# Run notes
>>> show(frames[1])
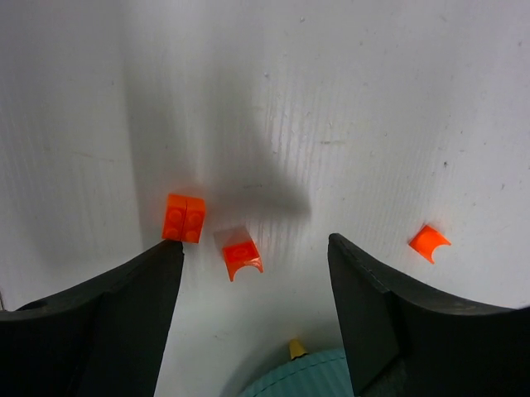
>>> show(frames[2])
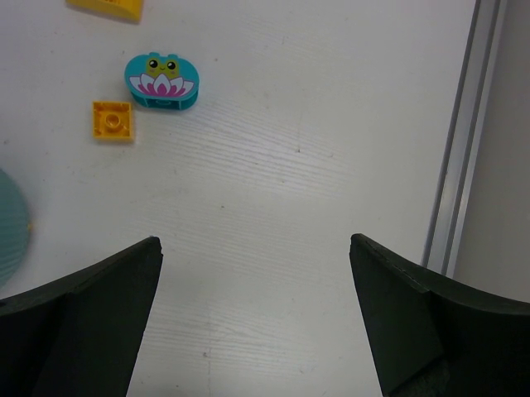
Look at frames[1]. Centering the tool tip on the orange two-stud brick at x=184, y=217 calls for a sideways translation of 1.2 inches to the left.
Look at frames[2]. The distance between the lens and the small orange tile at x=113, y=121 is 11.4 inches.
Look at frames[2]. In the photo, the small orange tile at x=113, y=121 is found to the left of the gripper.
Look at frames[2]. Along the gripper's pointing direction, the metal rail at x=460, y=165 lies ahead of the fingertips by 8.5 inches.
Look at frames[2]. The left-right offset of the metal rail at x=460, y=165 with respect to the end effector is 9.9 inches to the right.
